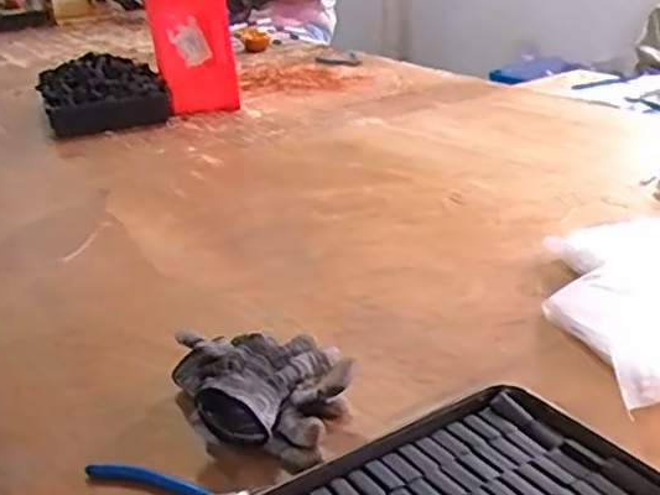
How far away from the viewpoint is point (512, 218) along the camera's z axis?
1.015m

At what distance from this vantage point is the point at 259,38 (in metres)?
2.142

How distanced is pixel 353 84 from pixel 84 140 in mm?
600

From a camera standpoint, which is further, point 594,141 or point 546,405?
point 594,141

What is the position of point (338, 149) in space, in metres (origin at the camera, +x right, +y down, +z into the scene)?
(0.014, -0.163, 1.280)

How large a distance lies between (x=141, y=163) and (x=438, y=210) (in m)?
0.528

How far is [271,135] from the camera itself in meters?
1.392

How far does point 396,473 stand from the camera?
548 mm

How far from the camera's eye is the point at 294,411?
61.6cm

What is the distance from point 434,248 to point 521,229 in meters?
0.115

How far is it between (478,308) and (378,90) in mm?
958

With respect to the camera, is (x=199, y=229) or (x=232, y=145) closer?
(x=199, y=229)

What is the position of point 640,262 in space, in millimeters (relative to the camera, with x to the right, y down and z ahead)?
(311, 15, 781)

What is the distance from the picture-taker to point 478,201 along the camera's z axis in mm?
1078

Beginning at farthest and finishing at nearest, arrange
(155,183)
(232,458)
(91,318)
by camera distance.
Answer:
(155,183)
(91,318)
(232,458)

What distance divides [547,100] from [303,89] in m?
0.510

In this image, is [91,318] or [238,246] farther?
[238,246]

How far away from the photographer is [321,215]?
1.055 meters

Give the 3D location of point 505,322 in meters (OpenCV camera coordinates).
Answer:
(0.173, 0.074, 0.763)

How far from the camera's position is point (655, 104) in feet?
5.111

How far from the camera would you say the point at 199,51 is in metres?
1.479

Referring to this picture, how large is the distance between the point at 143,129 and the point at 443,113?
22.35 inches

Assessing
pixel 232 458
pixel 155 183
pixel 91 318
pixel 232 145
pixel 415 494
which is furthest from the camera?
pixel 232 145
